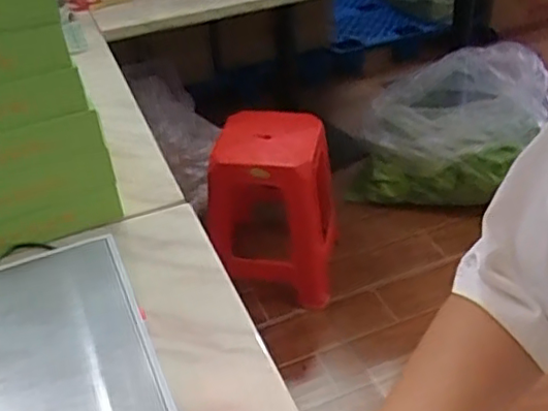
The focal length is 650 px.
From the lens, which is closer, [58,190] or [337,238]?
[58,190]

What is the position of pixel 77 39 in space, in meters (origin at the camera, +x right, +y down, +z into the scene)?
(-0.477, -0.402, 1.578)

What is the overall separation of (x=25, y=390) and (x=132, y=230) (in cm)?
42.9

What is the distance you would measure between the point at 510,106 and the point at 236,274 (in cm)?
98.7

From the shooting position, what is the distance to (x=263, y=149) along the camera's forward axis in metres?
1.648

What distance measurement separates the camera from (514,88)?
6.581 ft

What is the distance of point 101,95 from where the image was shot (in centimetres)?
128.8

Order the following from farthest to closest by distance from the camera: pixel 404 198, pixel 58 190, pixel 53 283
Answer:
1. pixel 404 198
2. pixel 58 190
3. pixel 53 283

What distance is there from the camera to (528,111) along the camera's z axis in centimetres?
201.5

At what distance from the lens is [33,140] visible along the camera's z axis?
35.54 inches

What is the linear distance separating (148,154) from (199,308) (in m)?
0.377

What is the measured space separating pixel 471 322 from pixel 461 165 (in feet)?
5.855

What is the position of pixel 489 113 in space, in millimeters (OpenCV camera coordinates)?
(658, -282, 1979)

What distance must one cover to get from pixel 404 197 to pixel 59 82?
151.2 cm

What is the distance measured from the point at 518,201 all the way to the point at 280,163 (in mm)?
1268

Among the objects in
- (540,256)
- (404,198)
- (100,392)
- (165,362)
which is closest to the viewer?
(540,256)

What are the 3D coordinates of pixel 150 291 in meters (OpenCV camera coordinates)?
(-0.175, 0.122, 0.918)

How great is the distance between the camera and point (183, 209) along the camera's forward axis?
41.53 inches

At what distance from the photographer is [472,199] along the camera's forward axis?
2.120 metres

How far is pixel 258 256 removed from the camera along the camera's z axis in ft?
5.789

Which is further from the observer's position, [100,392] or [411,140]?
[411,140]

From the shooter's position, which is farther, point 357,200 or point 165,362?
point 357,200

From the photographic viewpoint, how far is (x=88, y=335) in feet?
2.199
